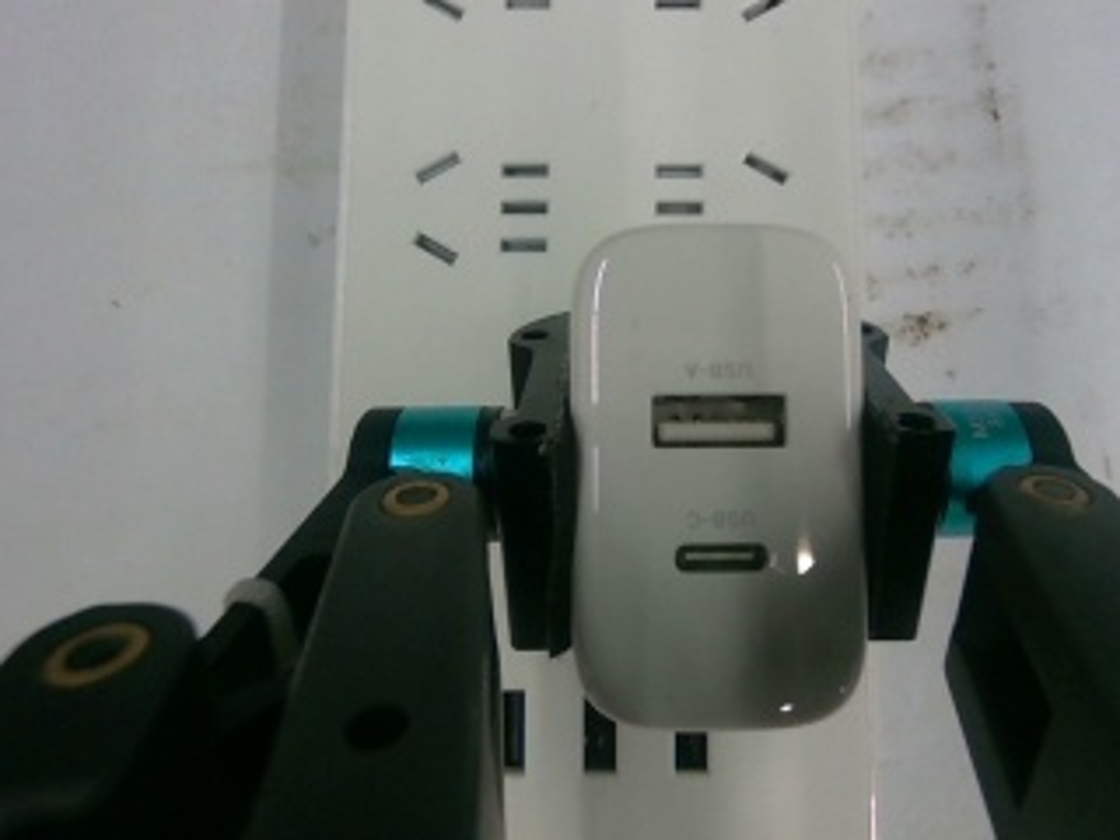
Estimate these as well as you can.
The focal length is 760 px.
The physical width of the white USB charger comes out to 1.3 inches.
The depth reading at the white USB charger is 3.5 inches.
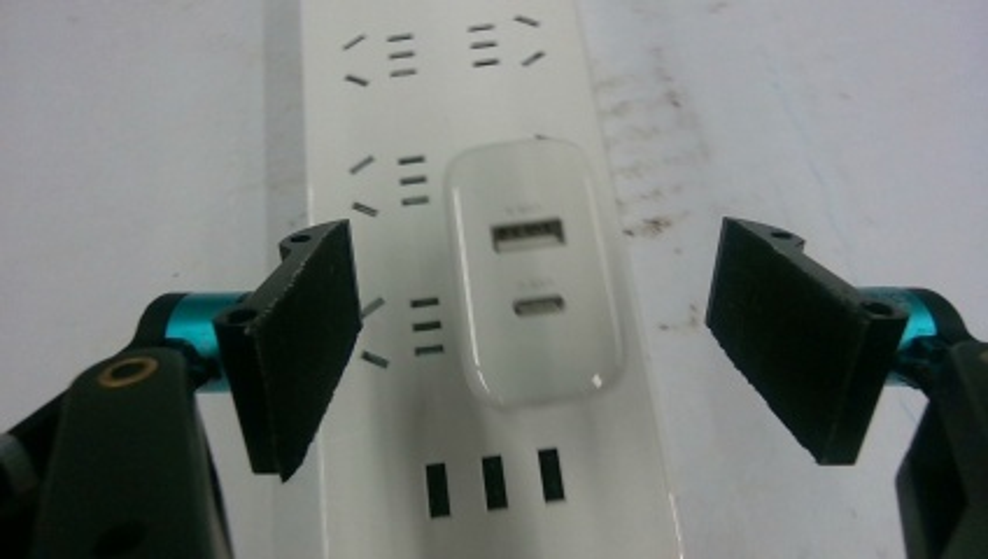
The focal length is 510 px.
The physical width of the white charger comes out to 1.6 inches.
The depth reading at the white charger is 5.4 inches.
